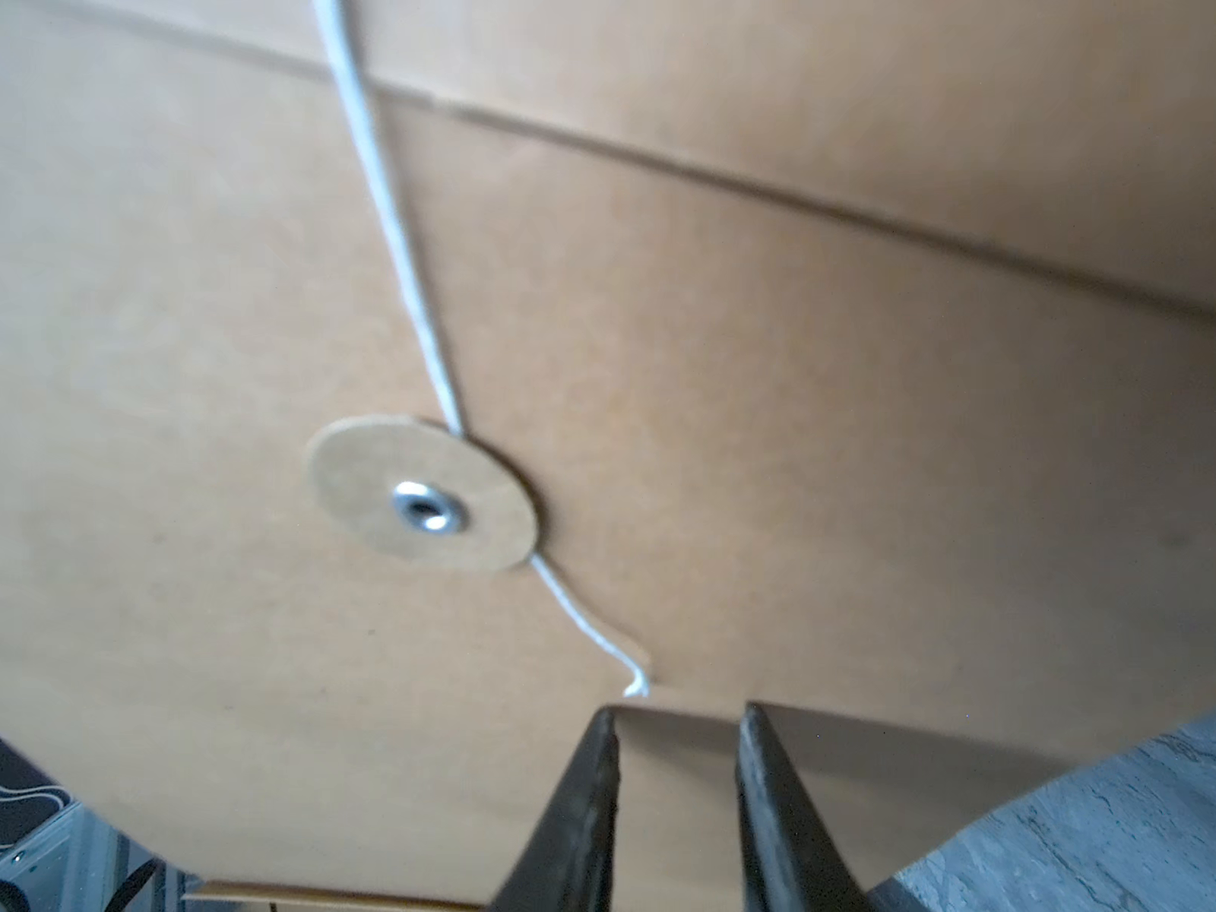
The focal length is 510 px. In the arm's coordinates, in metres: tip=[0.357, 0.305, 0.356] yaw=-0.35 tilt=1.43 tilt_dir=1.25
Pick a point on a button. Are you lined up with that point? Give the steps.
Button: at (424, 506)
Spot straight below the gripper: (683, 737)
Offset right in the image: about -0.024 m
Offset up in the image: about 0.001 m
Image right, in the arm's axes = (cos(yaw), sin(yaw)) = (cos(-0.35), sin(-0.35)) = (0.939, -0.343)
Image up, in the arm's axes = (-sin(yaw), cos(yaw)) = (0.343, 0.939)
Move = offset right * image right + offset up * image up = -0.024 * (0.939, -0.343) + 0.001 * (0.343, 0.939) = (-0.022, 0.009) m
Target = tip + move = (0.357, 0.305) + (-0.022, 0.009) = (0.335, 0.314) m
Distance to move = sqrt((-0.022)^2 + 0.009^2) = 0.024 m
Lined up (within 0.02 m)? 0.024 >= 0.02, so no
